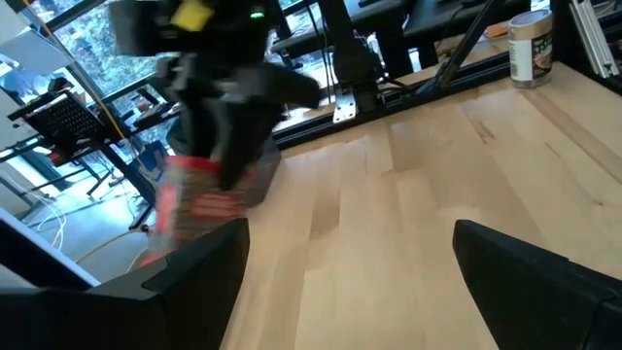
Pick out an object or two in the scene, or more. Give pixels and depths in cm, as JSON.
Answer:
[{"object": "jar", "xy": [531, 48], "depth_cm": 50.0}]

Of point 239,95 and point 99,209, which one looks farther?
point 99,209

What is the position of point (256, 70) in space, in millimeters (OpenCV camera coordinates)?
(-36, -67, 195)

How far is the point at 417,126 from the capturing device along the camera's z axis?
1.936 feet

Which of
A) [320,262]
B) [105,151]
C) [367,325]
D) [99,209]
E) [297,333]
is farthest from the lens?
[99,209]

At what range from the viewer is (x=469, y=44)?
1.895 feet

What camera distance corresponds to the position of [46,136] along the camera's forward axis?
7.097ft

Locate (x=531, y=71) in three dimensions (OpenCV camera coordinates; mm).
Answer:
(363, -179, 520)

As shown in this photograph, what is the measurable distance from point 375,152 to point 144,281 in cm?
54.4

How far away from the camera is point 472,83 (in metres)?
0.615

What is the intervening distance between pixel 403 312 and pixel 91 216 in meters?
3.950

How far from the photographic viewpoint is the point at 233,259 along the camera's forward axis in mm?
91

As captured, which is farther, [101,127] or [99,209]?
[99,209]

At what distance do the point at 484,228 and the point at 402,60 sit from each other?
0.919 m

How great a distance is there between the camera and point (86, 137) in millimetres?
2167

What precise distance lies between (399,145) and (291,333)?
36.4 centimetres

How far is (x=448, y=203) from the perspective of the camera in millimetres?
418

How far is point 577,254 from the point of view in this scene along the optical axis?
303 millimetres
